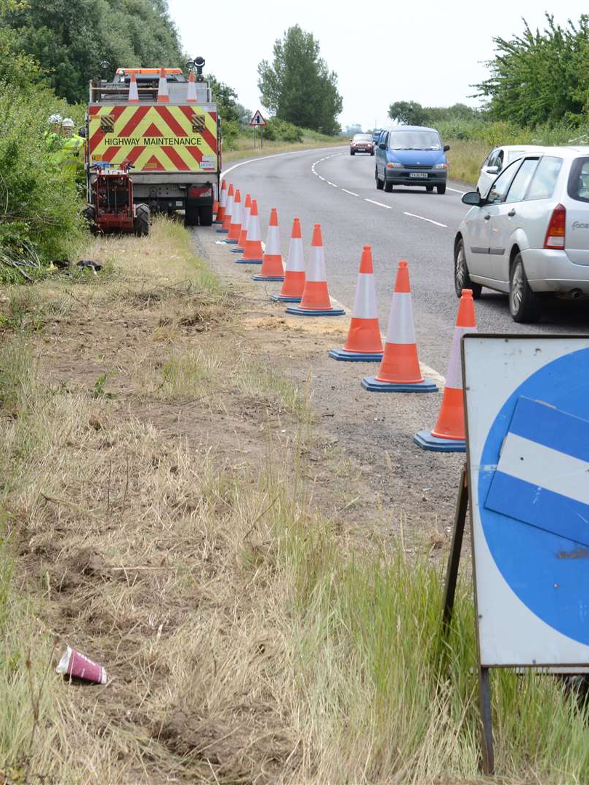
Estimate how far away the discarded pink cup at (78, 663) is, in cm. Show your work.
Edge pixels: (59, 660), (107, 682)
Real span ≈ 15.1 cm
Apparent span = √((107 - 59)² + (682 - 660)²) = 53 px
Focal length ≈ 1230 px
Depth = focal length × real span / apparent span = 1230 × 15.1 / 53 = 350.4 cm
